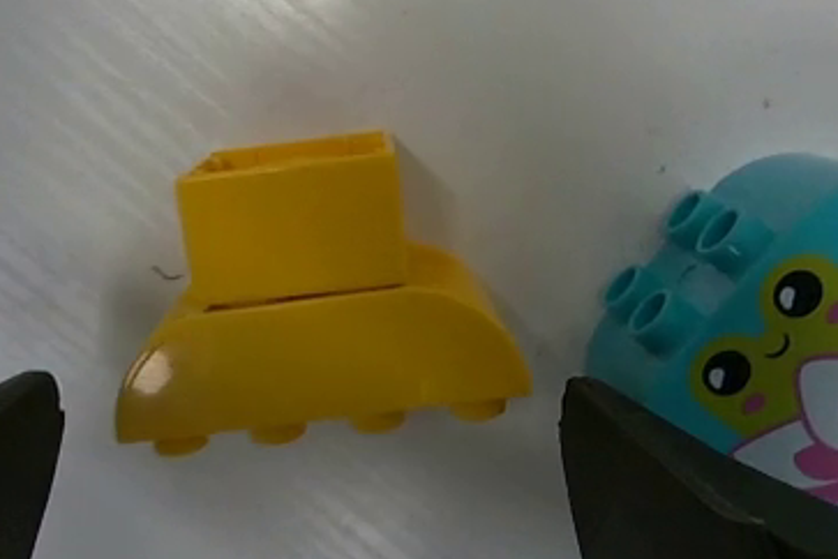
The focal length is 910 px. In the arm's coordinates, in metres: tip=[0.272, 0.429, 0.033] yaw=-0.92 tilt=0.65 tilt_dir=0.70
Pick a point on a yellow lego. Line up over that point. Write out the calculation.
Yellow lego: pixel (312, 299)
Going straight down, the gripper lands at: (305, 396)
Offset right in the image: about 0.002 m
Offset up in the image: about 0.020 m
Image right, in the arm's axes = (cos(yaw), sin(yaw)) = (cos(-0.92), sin(-0.92)) = (0.606, -0.796)
Image up, in the arm's axes = (-sin(yaw), cos(yaw)) = (0.796, 0.606)
Move = offset right * image right + offset up * image up = 0.002 * (0.606, -0.796) + 0.020 * (0.796, 0.606) = (0.017, 0.011) m
Goal = tip + move = (0.272, 0.429) + (0.017, 0.011) = (0.289, 0.440) m
Distance to move = sqrt(0.017^2 + 0.011^2) = 0.02025 m
Lined up before moving (within 0.02 m)? 0.02025 >= 0.02, so no
